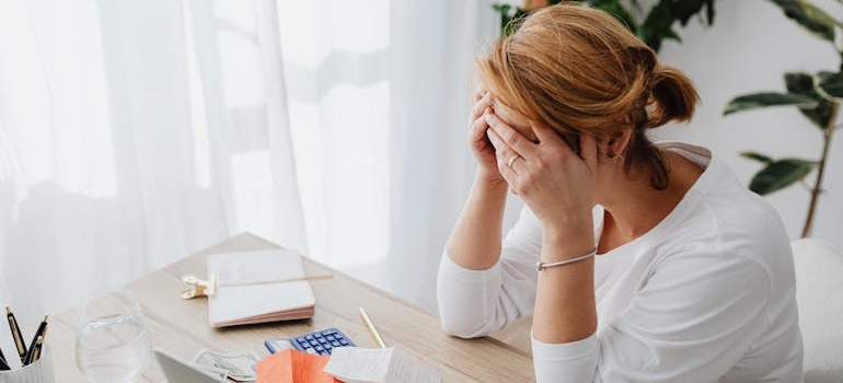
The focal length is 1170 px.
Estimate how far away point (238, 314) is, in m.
1.394
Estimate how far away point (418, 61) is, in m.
2.228
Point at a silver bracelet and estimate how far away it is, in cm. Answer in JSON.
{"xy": [565, 262], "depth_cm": 128.2}
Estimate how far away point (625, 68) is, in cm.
124.3
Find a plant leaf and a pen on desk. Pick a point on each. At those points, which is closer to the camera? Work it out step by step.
Plant leaf: pixel (768, 101), depth ≈ 215.6 cm
Pen on desk: pixel (15, 334), depth ≈ 121.6 cm
Compare the depths: 121.6 < 215.6
Closer: pen on desk
